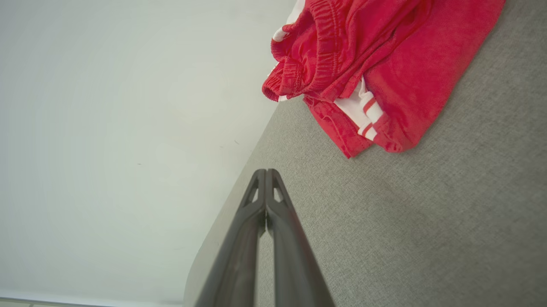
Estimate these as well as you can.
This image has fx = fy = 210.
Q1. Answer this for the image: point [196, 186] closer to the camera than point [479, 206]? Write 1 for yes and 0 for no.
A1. 0

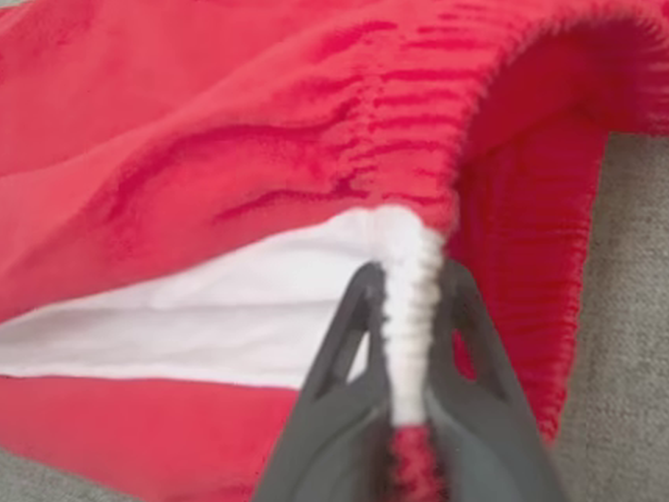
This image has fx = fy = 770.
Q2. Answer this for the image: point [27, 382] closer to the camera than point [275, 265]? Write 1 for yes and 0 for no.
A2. 0

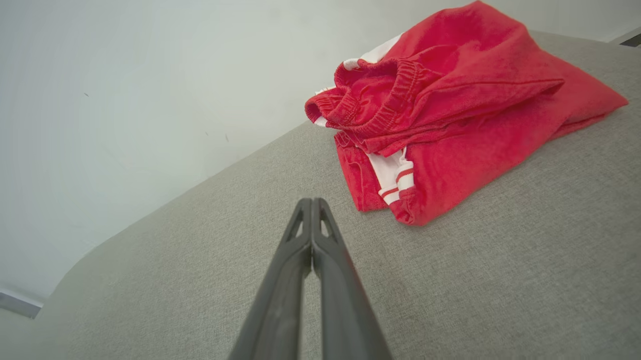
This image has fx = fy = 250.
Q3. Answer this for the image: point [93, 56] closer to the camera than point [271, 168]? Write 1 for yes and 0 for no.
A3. 0

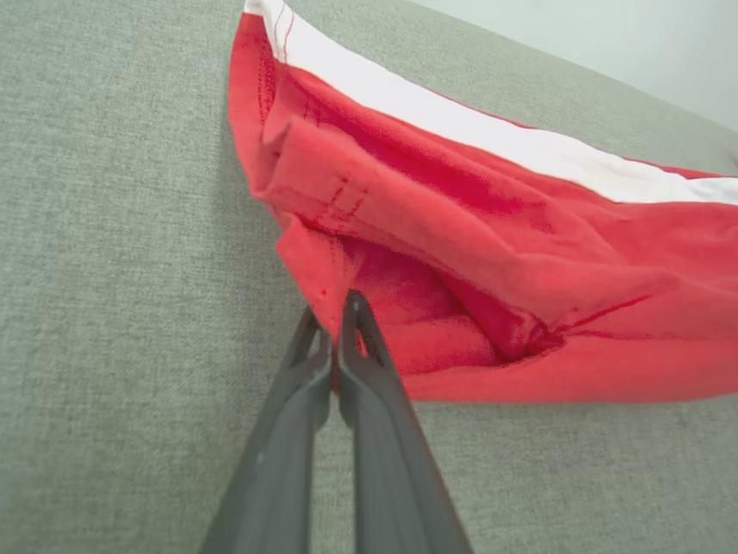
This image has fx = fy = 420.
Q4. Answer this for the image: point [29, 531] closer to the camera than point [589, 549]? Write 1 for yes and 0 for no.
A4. 1

